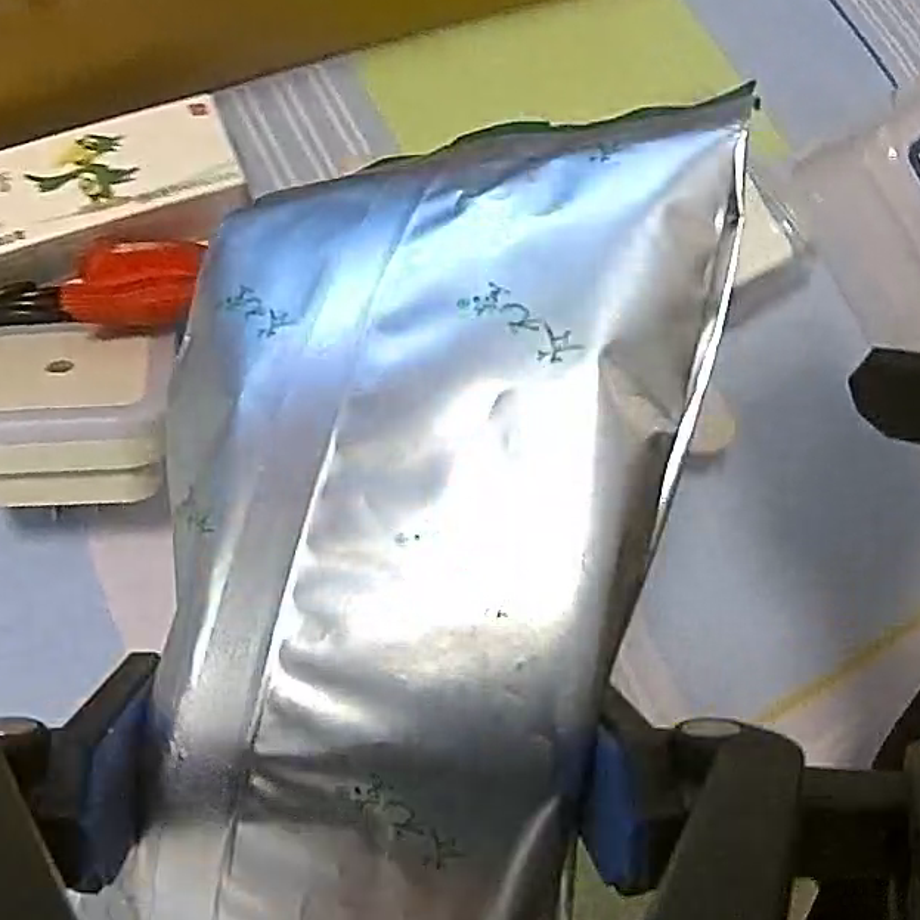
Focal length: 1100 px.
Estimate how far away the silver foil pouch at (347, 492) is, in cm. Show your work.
Real size ≈ 5.8 cm
Endpoints: (168, 429), (638, 596)
Size in the image = √((638 − 168)² + (596 − 429)²) = 499 px
Depth = focal length × real size ÷ size in the image = 1100 × 5.8 ÷ 499 = 12.8 cm
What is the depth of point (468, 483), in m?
0.119
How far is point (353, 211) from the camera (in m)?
0.131
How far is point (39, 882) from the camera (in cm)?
7.3
